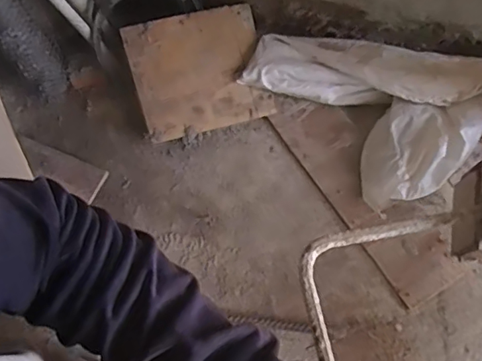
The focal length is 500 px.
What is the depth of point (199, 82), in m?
1.425
